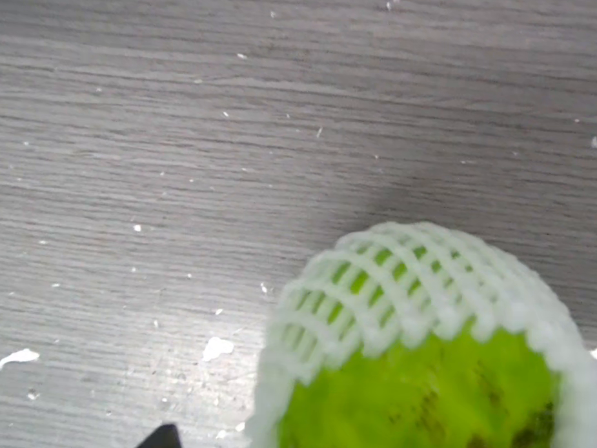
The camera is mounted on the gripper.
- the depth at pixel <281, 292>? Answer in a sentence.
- I'd estimate 15.9 centimeters.
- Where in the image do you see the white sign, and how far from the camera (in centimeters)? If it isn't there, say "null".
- null
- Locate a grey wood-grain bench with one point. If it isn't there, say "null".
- <395, 40>
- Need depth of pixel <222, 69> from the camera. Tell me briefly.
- About 15.5 centimeters.
